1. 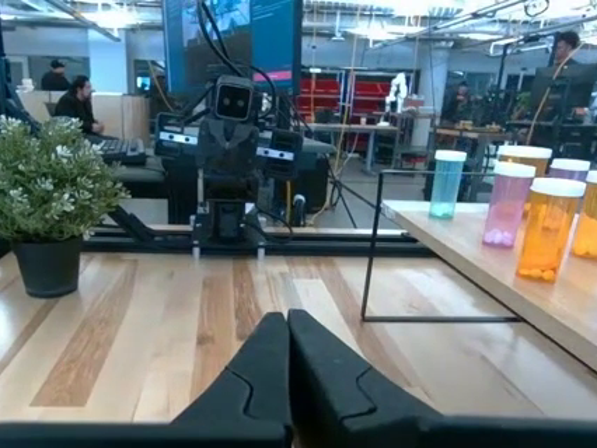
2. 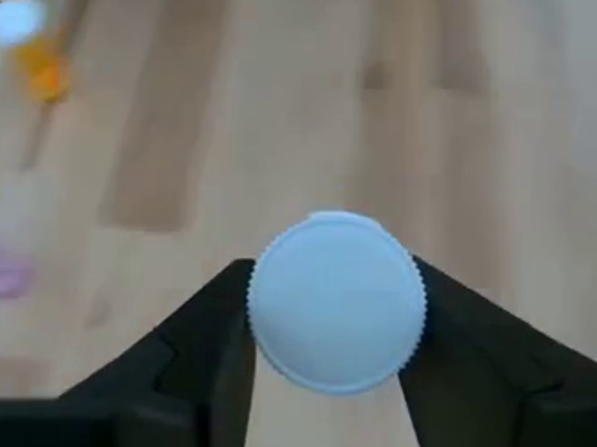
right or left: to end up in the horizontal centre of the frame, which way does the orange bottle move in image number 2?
right
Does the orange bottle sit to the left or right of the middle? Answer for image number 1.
right
